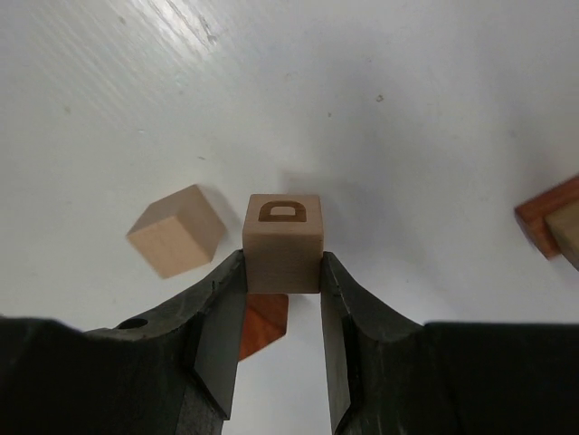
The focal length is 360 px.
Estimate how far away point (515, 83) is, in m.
0.15
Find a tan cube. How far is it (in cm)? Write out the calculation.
Position in the image: (177, 233)
Edge pixels: (144, 258), (212, 210)
Apparent span = √((212 − 144)² + (258 − 210)²) = 83 px
Real span ≈ 4.0 cm
Depth = focal length × real span ÷ apparent span = 360 × 4.0 ÷ 83 = 17.3 cm
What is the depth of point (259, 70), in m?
0.15
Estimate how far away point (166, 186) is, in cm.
18.2
